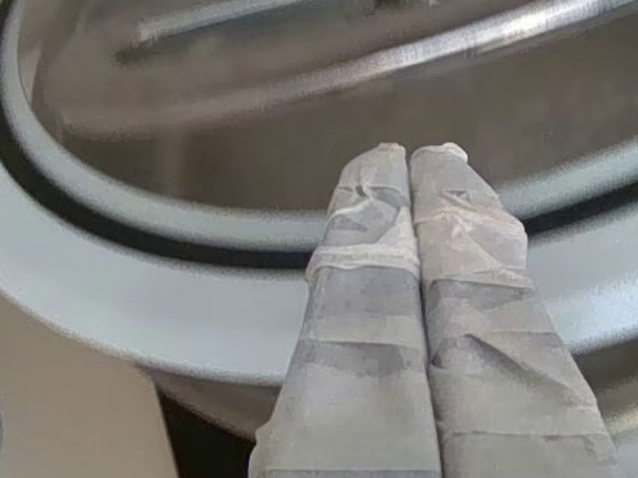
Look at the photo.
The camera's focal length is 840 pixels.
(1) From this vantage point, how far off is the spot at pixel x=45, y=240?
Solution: Approximately 20.6 centimetres.
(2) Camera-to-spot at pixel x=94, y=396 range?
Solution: 40.3 centimetres.
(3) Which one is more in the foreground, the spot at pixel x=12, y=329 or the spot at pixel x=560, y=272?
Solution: The spot at pixel x=560, y=272 is closer.
